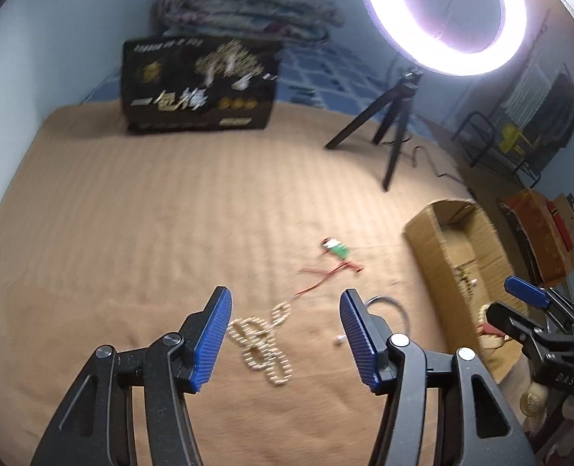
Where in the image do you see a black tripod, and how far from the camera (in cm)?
(397, 136), 32.5 cm

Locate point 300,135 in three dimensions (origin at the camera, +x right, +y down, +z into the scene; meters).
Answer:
(0.023, -0.165, 0.387)

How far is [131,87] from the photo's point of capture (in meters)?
0.238

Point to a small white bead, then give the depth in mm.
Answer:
(339,340), 217 mm

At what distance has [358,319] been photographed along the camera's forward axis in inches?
3.60

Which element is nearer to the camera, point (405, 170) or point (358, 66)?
point (405, 170)

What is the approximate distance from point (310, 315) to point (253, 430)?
0.125 m

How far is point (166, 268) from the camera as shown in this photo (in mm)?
215

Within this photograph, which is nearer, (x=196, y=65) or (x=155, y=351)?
(x=155, y=351)

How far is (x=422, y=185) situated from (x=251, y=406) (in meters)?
0.453

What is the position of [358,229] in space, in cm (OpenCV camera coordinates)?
(9.3, -0.5, 30.4)

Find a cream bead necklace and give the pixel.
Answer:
[262,343]

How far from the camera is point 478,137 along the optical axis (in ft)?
5.542

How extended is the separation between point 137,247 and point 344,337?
230 mm

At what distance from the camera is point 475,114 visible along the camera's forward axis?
139.2 centimetres

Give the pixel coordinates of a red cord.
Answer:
(338, 251)

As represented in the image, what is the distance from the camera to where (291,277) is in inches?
9.62

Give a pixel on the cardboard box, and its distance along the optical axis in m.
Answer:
[426, 227], 0.269 m

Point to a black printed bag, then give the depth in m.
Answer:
(199,87), 0.280 m

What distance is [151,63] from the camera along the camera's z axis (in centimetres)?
22.8

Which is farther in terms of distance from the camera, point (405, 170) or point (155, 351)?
point (405, 170)

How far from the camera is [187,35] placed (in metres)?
0.220

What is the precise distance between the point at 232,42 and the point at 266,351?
1.225 feet
